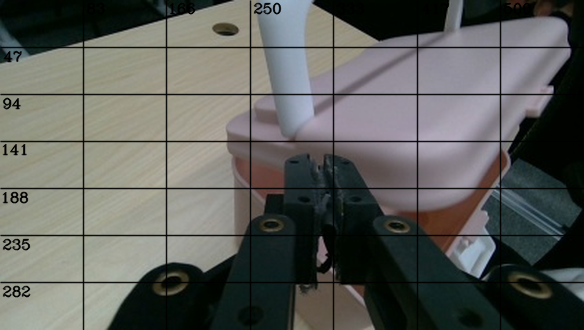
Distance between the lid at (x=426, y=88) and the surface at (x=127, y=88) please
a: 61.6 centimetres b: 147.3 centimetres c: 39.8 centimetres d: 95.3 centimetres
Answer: c: 39.8 centimetres
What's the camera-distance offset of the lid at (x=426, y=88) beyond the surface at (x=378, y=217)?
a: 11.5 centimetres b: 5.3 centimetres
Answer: a: 11.5 centimetres
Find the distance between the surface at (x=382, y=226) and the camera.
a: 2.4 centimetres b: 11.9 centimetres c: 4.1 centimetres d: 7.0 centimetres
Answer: d: 7.0 centimetres
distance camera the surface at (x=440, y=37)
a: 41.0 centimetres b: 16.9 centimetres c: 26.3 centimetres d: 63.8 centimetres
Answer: c: 26.3 centimetres
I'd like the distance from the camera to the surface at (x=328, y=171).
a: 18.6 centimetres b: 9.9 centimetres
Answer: b: 9.9 centimetres
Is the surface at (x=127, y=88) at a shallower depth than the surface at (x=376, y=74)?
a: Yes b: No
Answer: b: No
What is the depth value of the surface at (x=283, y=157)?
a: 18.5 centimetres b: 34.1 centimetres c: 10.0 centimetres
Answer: a: 18.5 centimetres
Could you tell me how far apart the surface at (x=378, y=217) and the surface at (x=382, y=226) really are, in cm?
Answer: 0.3 centimetres
